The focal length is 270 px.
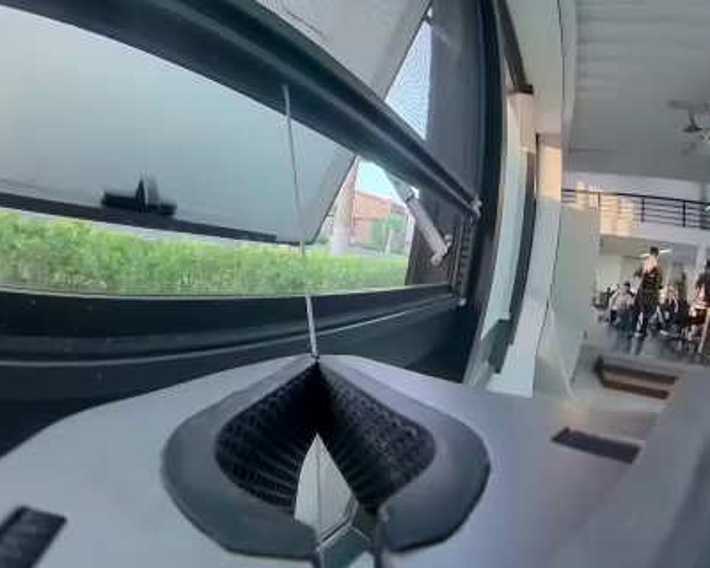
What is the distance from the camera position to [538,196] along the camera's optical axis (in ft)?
8.079

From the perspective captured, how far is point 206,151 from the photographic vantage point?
1.172ft

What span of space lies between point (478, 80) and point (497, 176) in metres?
0.189

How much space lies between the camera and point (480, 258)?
1.458ft

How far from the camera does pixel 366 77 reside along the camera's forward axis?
474 mm

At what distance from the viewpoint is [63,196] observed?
22.7 cm

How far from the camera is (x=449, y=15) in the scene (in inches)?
15.67

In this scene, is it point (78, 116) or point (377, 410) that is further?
point (78, 116)

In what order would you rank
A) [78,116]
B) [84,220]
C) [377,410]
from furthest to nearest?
[84,220], [78,116], [377,410]

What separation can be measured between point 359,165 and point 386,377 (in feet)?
1.911

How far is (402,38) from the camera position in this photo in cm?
44.7

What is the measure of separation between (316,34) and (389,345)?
0.515 metres

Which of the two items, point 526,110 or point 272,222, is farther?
point 526,110

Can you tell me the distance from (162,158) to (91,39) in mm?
201

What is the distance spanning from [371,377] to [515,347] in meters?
3.148

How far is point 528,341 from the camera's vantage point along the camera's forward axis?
266.1cm

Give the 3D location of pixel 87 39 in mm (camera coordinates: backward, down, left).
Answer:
(-140, -286, 323)

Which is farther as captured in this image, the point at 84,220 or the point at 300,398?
the point at 84,220

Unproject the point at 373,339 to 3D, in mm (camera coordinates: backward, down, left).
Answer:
(-241, 49, -17)

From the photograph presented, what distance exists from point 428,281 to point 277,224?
32.4 cm

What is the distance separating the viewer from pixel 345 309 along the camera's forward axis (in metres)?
0.210

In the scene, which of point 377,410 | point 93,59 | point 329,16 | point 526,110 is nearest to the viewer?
point 377,410

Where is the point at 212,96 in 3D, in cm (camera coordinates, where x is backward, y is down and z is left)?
(-31.0, -28.5, 21.7)
